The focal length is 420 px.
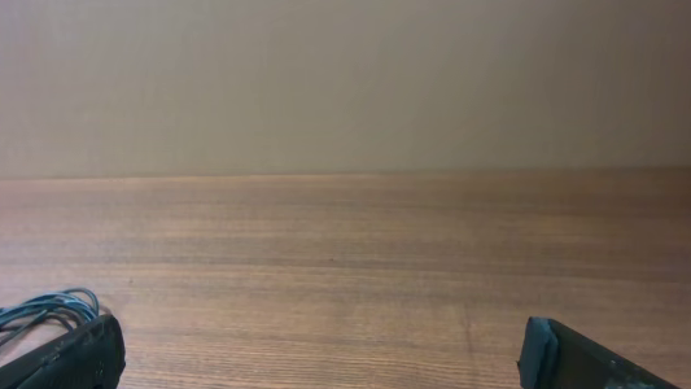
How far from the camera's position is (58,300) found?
0.377m

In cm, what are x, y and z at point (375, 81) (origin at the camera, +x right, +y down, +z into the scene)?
(4.0, -15.6, 57.4)

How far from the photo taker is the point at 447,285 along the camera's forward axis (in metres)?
0.396

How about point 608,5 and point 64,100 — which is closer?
point 608,5

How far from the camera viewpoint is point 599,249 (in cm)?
43.6

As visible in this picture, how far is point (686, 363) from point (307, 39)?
0.501 m

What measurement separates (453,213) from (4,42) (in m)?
0.674

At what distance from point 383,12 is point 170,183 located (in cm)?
39.8

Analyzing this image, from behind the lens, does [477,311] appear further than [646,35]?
No

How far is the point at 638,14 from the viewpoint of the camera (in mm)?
517

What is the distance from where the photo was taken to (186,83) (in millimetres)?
591

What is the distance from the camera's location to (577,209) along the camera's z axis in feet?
1.674

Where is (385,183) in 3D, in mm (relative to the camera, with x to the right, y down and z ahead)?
(56, -16, 598)

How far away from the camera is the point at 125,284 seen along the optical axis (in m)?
0.418

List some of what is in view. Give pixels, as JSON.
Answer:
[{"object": "cables", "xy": [8, 320]}]

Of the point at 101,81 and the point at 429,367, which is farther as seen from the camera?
the point at 101,81

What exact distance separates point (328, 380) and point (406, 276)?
136mm

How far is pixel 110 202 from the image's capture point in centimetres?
58.5
